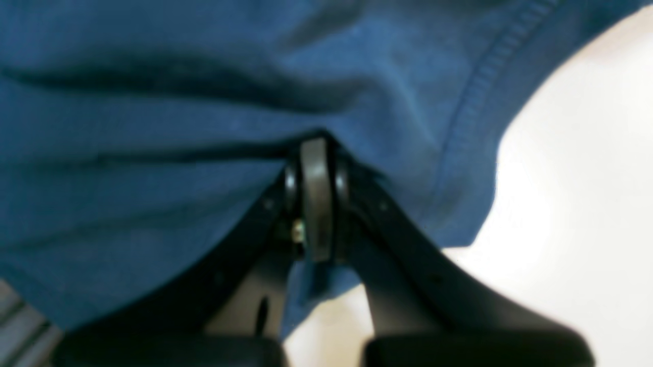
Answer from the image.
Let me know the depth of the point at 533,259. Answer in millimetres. 161 millimetres.
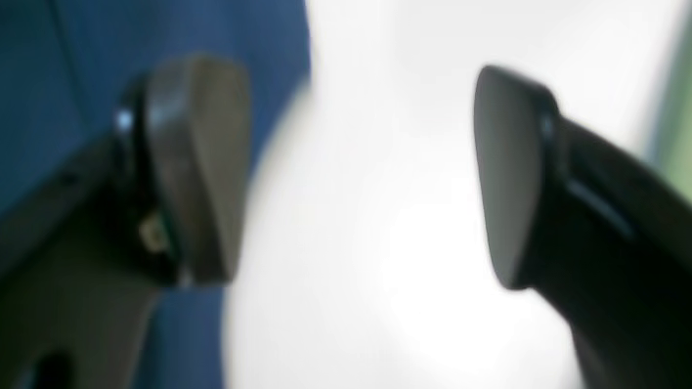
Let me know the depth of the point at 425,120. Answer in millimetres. 243 millimetres.
